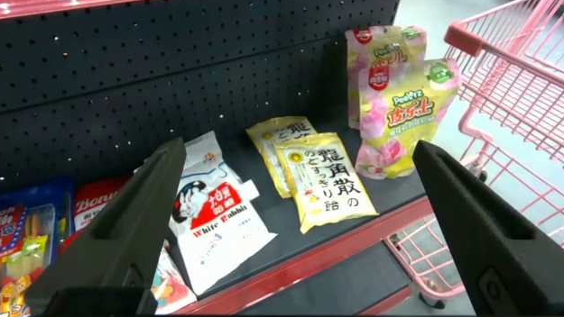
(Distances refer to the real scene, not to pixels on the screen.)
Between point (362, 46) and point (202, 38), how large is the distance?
0.288m

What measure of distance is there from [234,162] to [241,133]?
78 millimetres

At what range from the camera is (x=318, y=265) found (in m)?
0.478

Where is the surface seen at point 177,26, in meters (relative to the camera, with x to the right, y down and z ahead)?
(-0.153, -0.193, 0.436)

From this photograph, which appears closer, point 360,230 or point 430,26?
point 360,230

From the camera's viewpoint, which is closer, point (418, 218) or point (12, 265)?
point (12, 265)

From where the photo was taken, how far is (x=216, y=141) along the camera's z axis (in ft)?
1.683

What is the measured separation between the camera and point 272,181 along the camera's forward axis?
1.744ft

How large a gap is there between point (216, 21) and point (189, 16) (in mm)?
41

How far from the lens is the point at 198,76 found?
0.501m

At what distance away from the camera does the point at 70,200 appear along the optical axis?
0.480 metres

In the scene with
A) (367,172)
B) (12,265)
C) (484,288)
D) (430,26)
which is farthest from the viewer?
(430,26)

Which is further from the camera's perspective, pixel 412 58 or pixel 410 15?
pixel 410 15

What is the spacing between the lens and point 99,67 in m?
0.423

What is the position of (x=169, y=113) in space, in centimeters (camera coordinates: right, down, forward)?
(-19.6, -7.7, 51.7)

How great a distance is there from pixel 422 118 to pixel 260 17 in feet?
1.025

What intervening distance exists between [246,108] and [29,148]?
0.354m

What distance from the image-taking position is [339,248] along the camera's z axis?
1.586ft

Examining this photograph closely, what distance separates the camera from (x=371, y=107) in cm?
45.7

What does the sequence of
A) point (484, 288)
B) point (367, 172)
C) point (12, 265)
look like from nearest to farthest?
point (484, 288) < point (12, 265) < point (367, 172)

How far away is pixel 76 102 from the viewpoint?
43.7 cm

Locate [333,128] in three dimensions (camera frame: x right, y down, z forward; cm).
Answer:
(10.8, -6.2, 62.1)

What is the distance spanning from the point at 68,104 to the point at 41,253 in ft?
0.701
